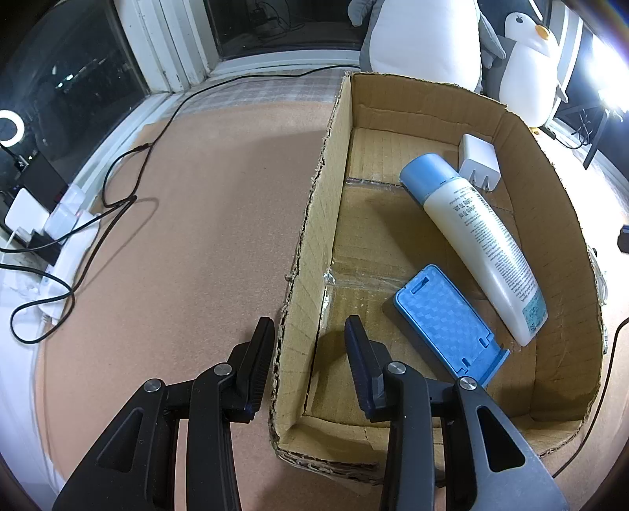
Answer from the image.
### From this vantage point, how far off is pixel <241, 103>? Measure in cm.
27.2 cm

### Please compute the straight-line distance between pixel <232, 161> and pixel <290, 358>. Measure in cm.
19.1 cm

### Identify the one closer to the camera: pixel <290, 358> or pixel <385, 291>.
pixel <290, 358>

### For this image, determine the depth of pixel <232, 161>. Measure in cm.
20.6 cm

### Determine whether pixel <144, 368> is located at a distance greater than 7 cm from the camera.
yes

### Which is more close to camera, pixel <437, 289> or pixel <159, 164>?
pixel <437, 289>

